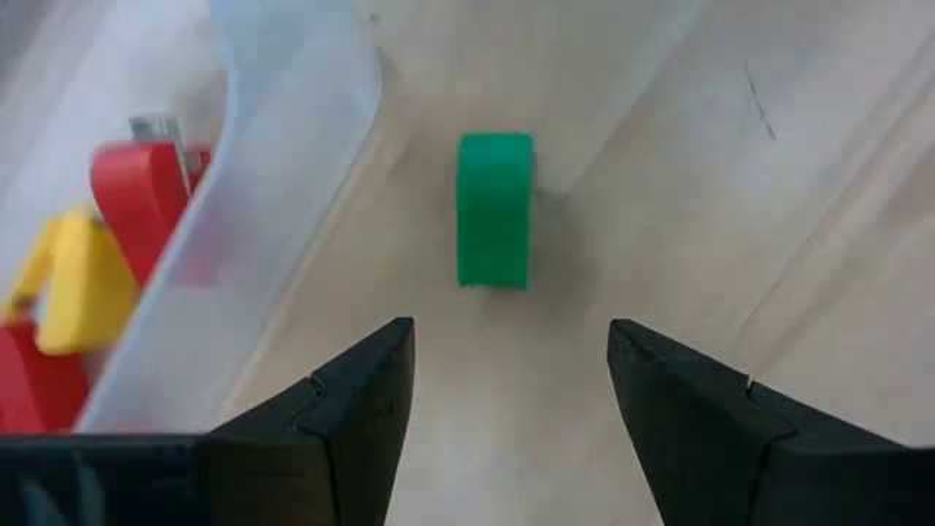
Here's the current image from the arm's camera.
<question>How far must the arm move sideways so the gripper is aligned with the green block seen at (494,154)?</question>
<answer>0.5 cm left</answer>
<question>remaining fingertip advance to the green block seen at (494,154)?</question>
<answer>1.6 cm</answer>
